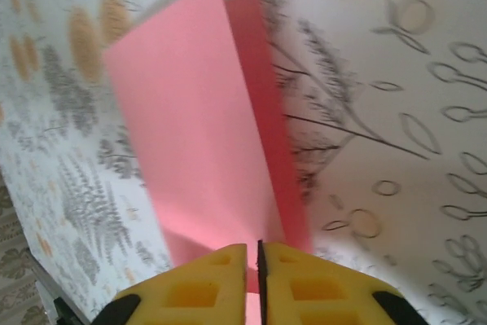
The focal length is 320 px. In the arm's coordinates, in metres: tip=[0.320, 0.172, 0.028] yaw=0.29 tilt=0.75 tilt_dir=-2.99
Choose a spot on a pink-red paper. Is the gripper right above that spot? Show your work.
Pink-red paper: at (193, 78)
Going straight down, the gripper lands at: (295, 225)
Error right in the picture ≈ -0.050 m
Error up in the picture ≈ 0.044 m
Picture right, in the arm's axes = (cos(yaw), sin(yaw)) = (cos(0.29), sin(0.29)) = (0.958, 0.286)
Picture up, in the arm's axes = (-sin(yaw), cos(yaw)) = (-0.286, 0.958)
Move = error right × picture right + error up × picture up = -0.050 × (0.958, 0.286) + 0.044 × (-0.286, 0.958) = (-0.060, 0.028) m
Target = tip + move = (0.320, 0.172) + (-0.060, 0.028) = (0.260, 0.200) m
Length of the move = √((-0.060)² + 0.028²) = 0.066 m
Lined up (within 0.02 m)? 0.066 ≥ 0.02, so no
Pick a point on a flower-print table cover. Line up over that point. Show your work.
Flower-print table cover: at (388, 30)
Going straight down, the gripper lands at: (295, 225)
Error right in the picture ≈ 0.024 m
Error up in the picture ≈ 0.063 m
Picture right, in the arm's axes = (cos(yaw), sin(yaw)) = (cos(0.29), sin(0.29)) = (0.958, 0.286)
Picture up, in the arm's axes = (-sin(yaw), cos(yaw)) = (-0.286, 0.958)
Move = error right × picture right + error up × picture up = 0.024 × (0.958, 0.286) + 0.063 × (-0.286, 0.958) = (0.005, 0.067) m
Target = tip + move = (0.320, 0.172) + (0.005, 0.067) = (0.325, 0.239) m
Length of the move = √(0.005² + 0.067²) = 0.067 m
Lined up before the move (within 0.02 m)? 0.067 ≥ 0.02, so no
